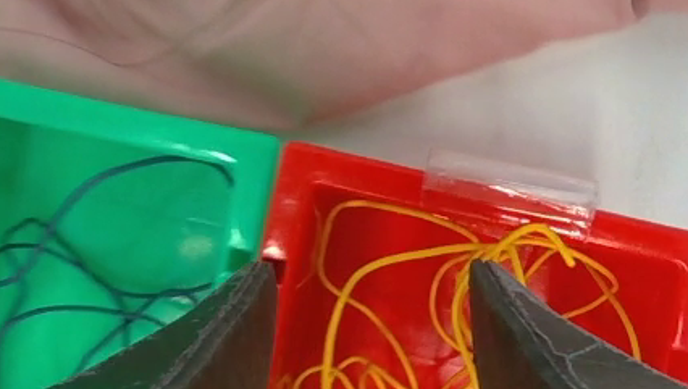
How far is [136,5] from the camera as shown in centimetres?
25.3

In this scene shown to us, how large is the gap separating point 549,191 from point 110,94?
15.1 cm

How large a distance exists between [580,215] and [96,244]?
0.180 metres

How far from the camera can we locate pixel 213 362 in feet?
0.307

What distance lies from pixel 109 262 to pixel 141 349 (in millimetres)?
181

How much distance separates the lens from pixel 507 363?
0.104m

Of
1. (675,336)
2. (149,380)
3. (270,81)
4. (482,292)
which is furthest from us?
(270,81)

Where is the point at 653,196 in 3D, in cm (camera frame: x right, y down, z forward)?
(11.6, 0.1, 25.4)

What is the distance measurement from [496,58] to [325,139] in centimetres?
7.0

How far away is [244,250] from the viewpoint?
190mm

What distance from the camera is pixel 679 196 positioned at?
254 millimetres

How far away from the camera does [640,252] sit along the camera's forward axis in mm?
180

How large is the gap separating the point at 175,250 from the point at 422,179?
0.392 feet

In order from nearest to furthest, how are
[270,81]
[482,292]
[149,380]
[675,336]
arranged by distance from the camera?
[149,380]
[482,292]
[675,336]
[270,81]

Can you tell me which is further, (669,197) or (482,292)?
(669,197)

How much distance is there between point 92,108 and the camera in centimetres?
19.3

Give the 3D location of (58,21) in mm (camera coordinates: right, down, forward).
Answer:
(-99, -60, 248)

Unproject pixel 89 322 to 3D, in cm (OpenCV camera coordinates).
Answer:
(-9.6, 4.9, 26.9)

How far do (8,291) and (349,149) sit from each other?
0.458 ft

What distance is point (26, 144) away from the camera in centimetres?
26.4

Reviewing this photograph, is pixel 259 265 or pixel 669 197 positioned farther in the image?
pixel 669 197

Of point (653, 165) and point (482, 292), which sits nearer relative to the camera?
point (482, 292)

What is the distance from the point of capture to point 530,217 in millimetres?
183
